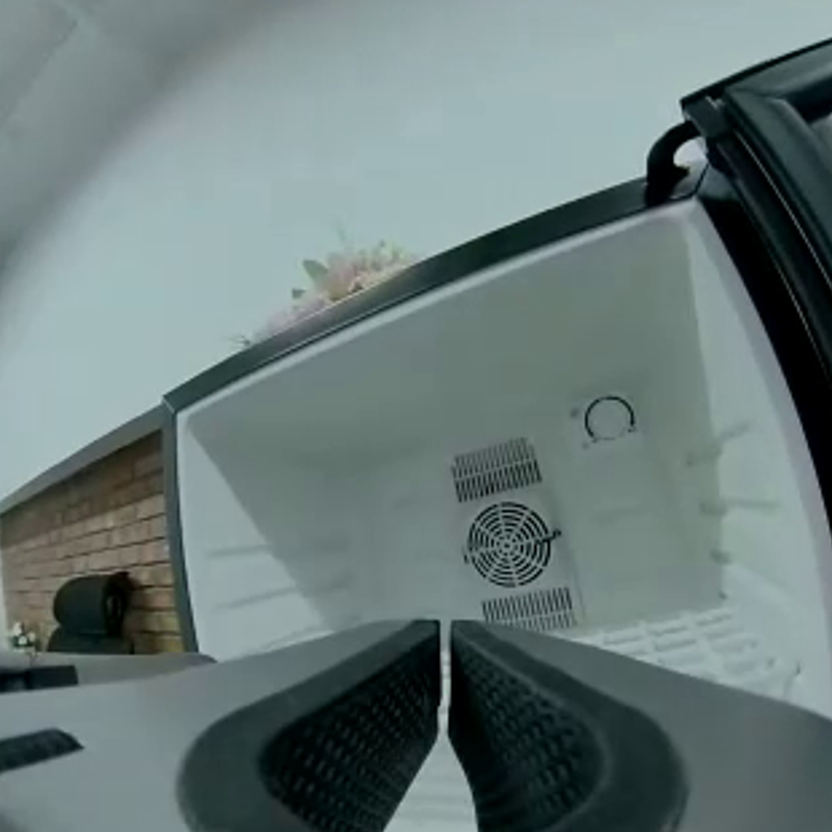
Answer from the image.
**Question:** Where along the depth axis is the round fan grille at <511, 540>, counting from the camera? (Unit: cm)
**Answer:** About 39.5 cm.

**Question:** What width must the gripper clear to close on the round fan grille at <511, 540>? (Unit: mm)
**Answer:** About 84 mm.

